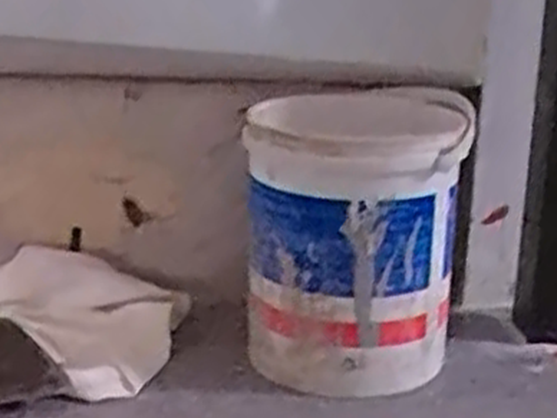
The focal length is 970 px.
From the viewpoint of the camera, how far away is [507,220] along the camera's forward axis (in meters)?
1.007

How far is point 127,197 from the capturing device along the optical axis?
0.909 m

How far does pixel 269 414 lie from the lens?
0.731 metres

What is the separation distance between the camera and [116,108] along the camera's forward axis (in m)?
0.888

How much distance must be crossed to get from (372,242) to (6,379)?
300mm

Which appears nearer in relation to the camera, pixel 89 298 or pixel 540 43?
pixel 89 298

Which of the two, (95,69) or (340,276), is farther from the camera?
(95,69)

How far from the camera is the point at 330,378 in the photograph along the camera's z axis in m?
0.736

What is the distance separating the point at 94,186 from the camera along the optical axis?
2.975 ft

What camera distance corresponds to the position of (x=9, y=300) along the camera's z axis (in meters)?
0.901

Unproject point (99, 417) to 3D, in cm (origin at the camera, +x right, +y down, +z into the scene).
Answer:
(-13.6, 15.9, 75.0)

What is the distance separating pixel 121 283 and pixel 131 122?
0.478 feet

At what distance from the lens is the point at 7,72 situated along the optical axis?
880mm

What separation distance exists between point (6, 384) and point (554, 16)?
620 mm

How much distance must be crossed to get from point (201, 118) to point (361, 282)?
0.232m

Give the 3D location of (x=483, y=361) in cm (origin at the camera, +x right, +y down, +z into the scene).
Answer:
(17.5, 13.1, 82.1)

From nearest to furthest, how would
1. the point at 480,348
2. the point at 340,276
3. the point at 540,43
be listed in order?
1. the point at 340,276
2. the point at 480,348
3. the point at 540,43

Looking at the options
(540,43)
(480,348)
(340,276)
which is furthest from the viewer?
(540,43)

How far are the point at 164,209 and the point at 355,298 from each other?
0.765 ft

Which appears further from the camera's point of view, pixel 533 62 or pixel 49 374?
pixel 533 62

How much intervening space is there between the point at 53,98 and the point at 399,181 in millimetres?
339

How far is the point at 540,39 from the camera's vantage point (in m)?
0.995

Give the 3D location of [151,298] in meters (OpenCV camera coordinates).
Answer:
(-0.114, 0.080, 0.888)
